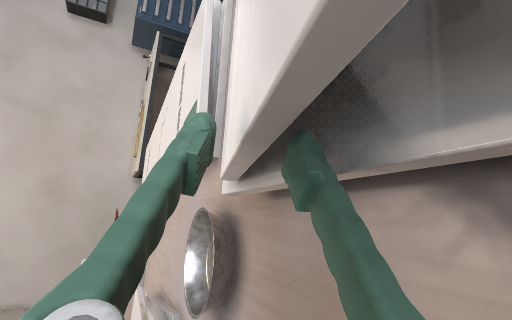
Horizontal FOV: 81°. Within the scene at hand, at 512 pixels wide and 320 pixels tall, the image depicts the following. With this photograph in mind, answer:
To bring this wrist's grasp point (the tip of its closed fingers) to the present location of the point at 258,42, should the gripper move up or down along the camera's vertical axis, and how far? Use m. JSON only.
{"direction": "up", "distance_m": 0.049}

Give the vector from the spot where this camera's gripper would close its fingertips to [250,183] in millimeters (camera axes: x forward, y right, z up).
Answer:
(115, -2, -30)

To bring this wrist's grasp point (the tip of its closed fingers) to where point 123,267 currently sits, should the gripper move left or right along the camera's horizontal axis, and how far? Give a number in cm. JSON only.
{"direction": "left", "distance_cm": 3.3}

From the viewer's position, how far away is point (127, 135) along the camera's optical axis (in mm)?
2639

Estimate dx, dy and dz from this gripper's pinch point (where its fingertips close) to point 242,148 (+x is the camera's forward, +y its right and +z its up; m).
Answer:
(0.007, -0.005, 0.000)

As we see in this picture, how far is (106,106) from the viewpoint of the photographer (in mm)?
2598

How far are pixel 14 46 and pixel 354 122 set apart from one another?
10.080 ft

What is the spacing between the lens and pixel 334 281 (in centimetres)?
24.4

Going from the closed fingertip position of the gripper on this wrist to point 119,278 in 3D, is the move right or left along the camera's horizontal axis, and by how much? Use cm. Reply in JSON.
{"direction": "left", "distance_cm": 3.3}

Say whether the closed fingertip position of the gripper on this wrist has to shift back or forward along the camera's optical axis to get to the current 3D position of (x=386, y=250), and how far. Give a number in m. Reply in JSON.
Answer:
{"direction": "forward", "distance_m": 0.027}

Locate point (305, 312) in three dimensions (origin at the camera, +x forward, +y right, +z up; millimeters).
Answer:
(271, 45, -138)

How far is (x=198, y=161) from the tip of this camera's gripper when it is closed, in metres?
0.046

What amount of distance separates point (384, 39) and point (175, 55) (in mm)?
2979

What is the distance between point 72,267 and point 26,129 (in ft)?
3.704

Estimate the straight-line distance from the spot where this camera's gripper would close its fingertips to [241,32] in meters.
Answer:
0.118

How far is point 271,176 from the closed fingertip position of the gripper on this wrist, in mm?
82

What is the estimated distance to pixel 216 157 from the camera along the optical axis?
1.844ft

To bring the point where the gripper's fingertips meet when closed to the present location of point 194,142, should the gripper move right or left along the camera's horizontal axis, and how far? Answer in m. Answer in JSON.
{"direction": "left", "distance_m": 0.026}

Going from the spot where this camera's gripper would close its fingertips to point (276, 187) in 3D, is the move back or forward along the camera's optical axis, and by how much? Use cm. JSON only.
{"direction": "forward", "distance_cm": 8.1}

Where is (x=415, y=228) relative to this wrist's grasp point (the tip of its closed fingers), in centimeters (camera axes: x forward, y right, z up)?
(1.0, 10.3, -5.0)
